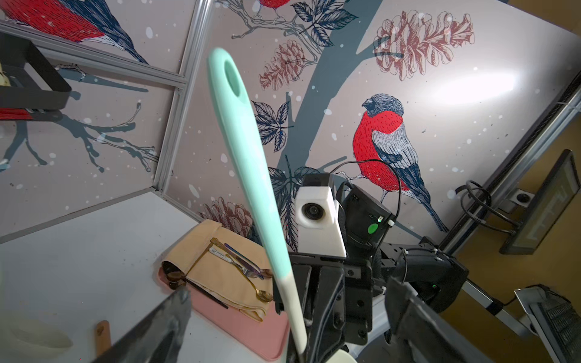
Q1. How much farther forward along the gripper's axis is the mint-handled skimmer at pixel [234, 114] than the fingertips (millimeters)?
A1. 25 millimetres

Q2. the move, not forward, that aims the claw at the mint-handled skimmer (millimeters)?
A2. left: 23 millimetres, up: 72 millimetres

